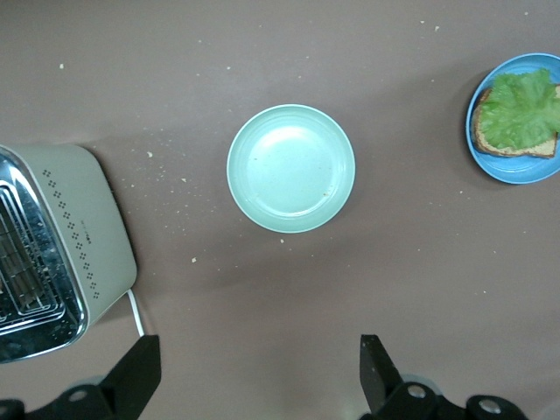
Give the 3D coordinates of the toaster relative to the camera origin, in centimetres, with the axis convention x right, y down, z forward.

[-24.4, 6.0, 38.3]

Locate the ruffled lettuce leaf in 3D relative to the camera. Output x, y, z in centimetres, where the axes are x right, y down, z forward.

[36.3, -15.4, 51.3]

